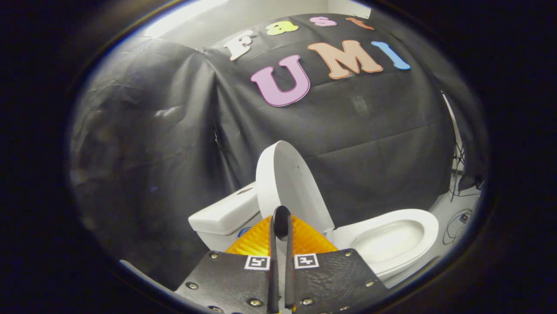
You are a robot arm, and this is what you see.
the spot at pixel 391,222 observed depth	35.7 cm.
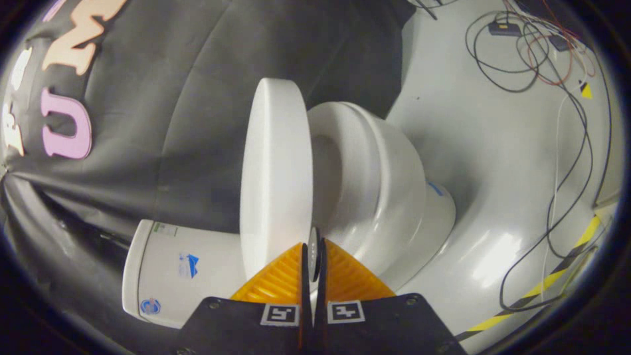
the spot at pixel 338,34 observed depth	55.3 cm.
